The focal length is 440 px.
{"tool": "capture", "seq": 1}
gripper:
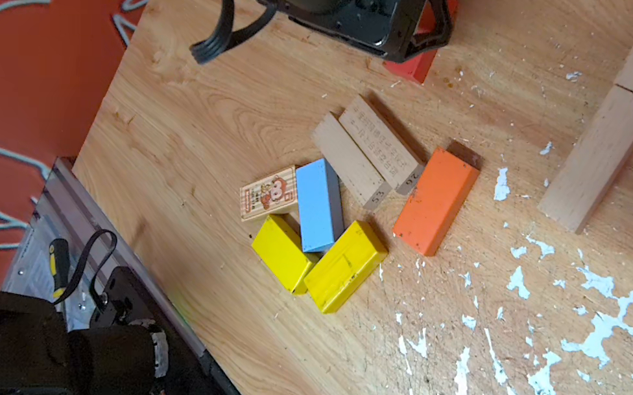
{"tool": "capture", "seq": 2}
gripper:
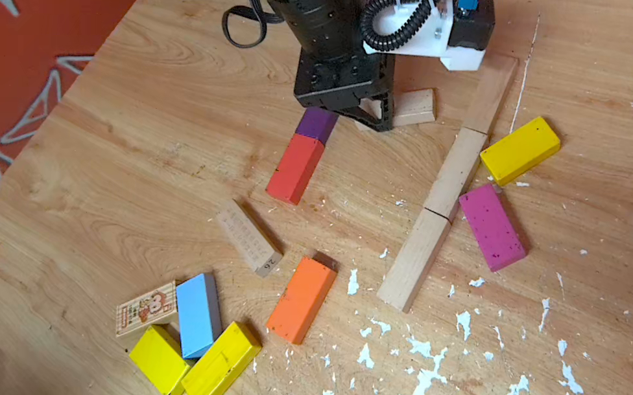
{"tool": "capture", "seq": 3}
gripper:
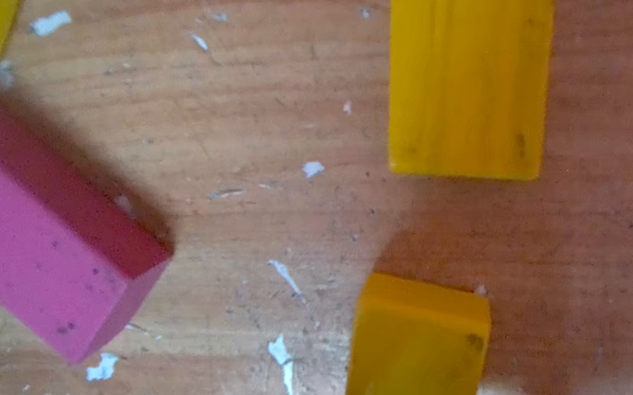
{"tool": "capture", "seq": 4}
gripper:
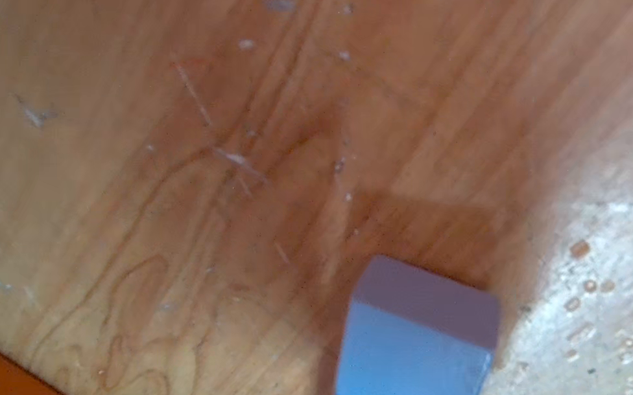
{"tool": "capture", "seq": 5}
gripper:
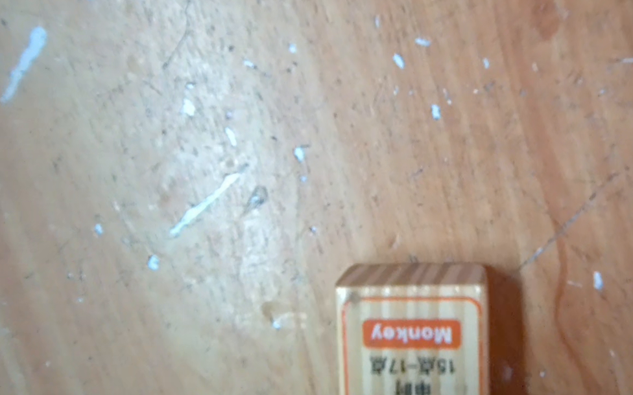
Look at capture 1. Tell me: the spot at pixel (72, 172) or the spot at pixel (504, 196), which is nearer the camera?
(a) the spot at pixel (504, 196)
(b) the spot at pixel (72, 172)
(a) the spot at pixel (504, 196)
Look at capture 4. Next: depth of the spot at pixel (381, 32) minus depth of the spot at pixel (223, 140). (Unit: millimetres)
-20 mm
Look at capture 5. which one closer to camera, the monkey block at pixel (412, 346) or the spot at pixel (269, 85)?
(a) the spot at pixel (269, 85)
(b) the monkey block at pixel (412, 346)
(b) the monkey block at pixel (412, 346)
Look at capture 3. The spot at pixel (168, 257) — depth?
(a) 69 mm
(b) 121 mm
(b) 121 mm
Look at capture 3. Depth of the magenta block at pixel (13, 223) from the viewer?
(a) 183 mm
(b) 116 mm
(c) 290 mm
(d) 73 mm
(b) 116 mm
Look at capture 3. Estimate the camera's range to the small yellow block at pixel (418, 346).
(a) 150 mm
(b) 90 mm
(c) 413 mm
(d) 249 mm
(b) 90 mm
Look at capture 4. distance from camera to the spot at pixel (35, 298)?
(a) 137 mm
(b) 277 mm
(a) 137 mm
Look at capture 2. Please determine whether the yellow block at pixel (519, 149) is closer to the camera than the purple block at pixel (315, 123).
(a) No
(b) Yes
(b) Yes
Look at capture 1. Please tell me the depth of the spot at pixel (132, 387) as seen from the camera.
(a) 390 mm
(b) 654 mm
(a) 390 mm
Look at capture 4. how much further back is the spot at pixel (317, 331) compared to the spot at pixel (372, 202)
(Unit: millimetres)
21 mm
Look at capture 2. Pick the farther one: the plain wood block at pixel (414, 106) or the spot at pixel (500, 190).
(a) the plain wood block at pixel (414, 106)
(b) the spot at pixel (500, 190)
(a) the plain wood block at pixel (414, 106)
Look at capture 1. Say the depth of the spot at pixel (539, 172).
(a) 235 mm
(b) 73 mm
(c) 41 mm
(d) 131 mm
(a) 235 mm
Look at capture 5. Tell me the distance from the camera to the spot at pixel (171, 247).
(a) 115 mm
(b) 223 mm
(a) 115 mm
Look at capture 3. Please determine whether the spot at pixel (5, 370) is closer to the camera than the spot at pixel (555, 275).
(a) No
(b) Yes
(a) No
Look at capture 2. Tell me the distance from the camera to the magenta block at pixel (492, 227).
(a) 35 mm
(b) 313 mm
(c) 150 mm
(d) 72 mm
(b) 313 mm
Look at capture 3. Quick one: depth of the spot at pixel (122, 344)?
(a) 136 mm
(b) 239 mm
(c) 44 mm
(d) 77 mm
(a) 136 mm
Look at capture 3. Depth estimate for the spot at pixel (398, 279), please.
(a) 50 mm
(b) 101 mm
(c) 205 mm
(b) 101 mm
